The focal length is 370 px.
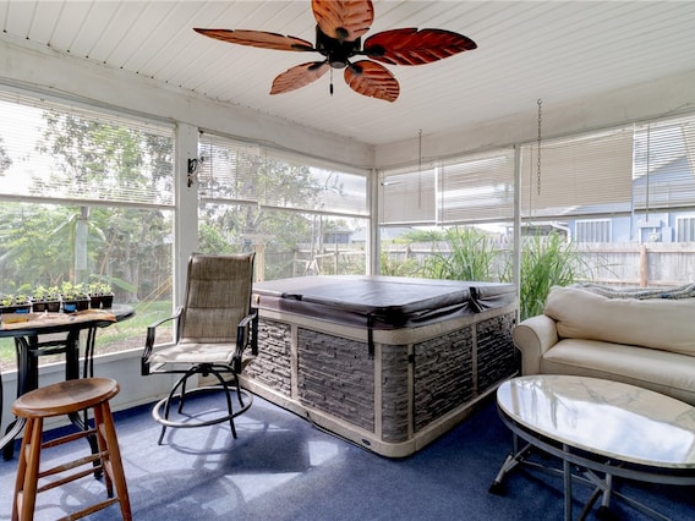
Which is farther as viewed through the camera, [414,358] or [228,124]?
[228,124]

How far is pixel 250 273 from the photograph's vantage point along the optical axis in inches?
115

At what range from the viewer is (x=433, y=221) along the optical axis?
4751 millimetres

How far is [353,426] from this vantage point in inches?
94.5

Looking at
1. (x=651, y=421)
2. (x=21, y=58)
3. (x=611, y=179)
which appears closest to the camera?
(x=651, y=421)

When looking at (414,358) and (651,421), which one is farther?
(414,358)

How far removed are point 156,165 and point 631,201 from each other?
14.0 feet

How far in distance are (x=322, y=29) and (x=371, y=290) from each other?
1.81m

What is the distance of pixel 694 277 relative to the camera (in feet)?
10.2

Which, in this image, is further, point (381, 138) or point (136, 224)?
point (381, 138)

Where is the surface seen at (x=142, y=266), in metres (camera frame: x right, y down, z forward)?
(-1.77, 0.05, 3.20)

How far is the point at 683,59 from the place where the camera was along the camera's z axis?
2.75 metres

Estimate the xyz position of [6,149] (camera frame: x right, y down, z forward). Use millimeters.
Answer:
(-2322, -755, 2538)

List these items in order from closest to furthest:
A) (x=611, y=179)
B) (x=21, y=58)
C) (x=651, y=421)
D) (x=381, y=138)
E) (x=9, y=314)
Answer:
1. (x=651, y=421)
2. (x=9, y=314)
3. (x=21, y=58)
4. (x=611, y=179)
5. (x=381, y=138)

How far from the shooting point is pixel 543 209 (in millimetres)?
3881

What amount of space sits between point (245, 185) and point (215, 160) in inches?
14.5

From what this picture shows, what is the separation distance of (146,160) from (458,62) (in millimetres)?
2682

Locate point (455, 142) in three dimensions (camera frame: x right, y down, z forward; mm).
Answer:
(1316, -1434, 4428)

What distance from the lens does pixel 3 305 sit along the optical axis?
2.00 meters

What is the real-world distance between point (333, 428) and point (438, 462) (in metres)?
0.72

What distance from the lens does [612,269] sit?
11.7 ft

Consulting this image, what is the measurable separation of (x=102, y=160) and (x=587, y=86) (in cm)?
414

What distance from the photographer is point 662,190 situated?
10.4 ft
